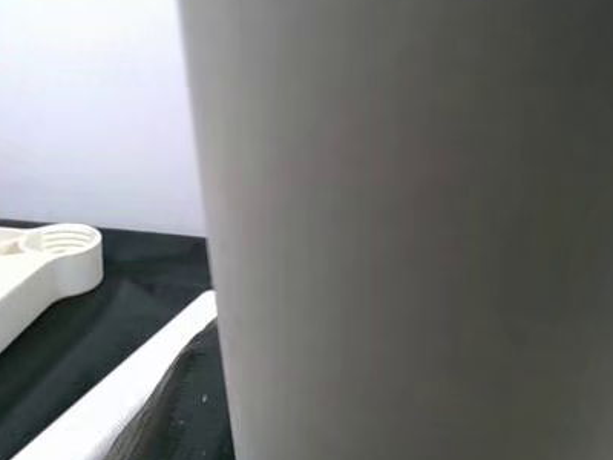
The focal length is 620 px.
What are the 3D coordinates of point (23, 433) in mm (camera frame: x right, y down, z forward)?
(-139, 100, 307)

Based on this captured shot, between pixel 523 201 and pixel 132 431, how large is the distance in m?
0.05

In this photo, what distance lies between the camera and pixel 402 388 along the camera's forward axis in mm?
54

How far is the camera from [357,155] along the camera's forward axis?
0.149 feet

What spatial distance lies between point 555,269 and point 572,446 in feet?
0.07

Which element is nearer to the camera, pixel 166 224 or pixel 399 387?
pixel 399 387

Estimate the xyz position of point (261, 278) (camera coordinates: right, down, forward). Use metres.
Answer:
(-0.004, 0.004, 0.055)

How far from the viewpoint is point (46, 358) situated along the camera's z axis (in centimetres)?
37.0

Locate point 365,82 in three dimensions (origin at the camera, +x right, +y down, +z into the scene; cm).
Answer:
(0.4, -1.0, 4.3)

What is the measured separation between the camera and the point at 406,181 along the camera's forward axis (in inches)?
1.77

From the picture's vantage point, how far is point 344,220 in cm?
4.8

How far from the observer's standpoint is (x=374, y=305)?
0.165 ft

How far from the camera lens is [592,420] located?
5.3 cm

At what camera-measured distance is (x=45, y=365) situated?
1.187 feet

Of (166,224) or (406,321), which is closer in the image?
(406,321)

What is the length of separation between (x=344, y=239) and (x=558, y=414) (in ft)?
0.08

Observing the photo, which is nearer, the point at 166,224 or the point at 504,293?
the point at 504,293

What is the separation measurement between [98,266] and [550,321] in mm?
440

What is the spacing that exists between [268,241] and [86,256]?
0.41 meters

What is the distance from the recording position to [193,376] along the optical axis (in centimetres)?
7.1
